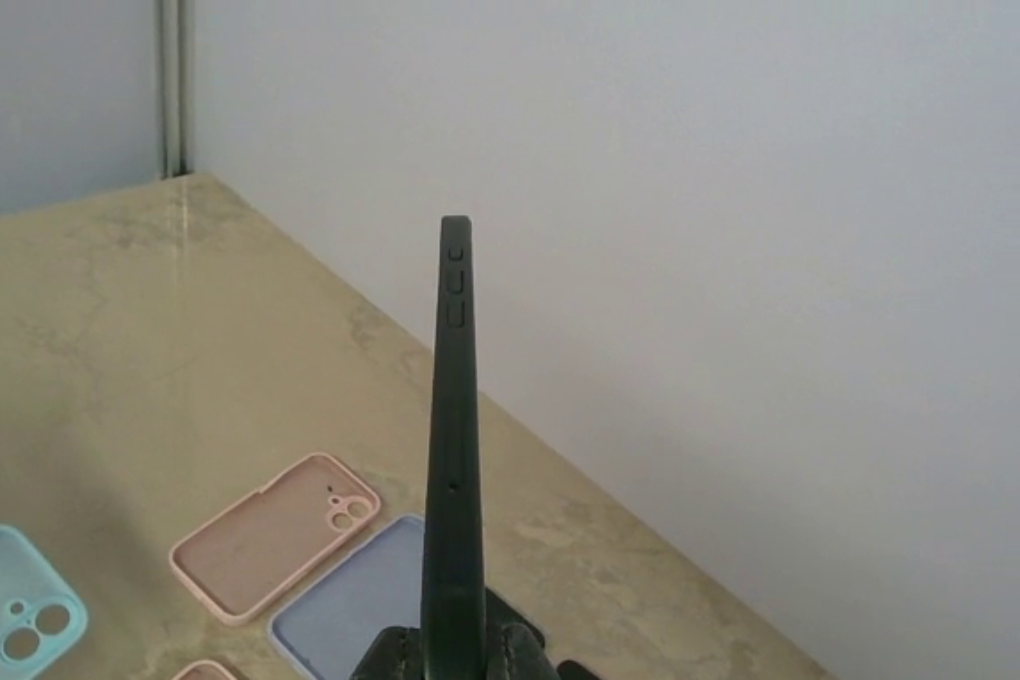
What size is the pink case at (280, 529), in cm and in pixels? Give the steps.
Real size ≈ 15.5 cm
Edges: (196, 595), (354, 473)
Apparent size = sqrt((354 - 196)^2 + (595 - 473)^2) = 200 px
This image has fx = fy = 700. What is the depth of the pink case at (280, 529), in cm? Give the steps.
Depth = focal length * real size / apparent size = 700 * 15.5 / 200 = 54.2 cm
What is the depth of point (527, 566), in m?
0.55
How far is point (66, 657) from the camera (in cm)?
41.9
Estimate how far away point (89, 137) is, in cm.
74.5
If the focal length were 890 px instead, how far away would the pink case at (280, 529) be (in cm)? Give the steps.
Depth = focal length * real size / apparent size = 890 * 15.5 / 200 = 69.0 cm
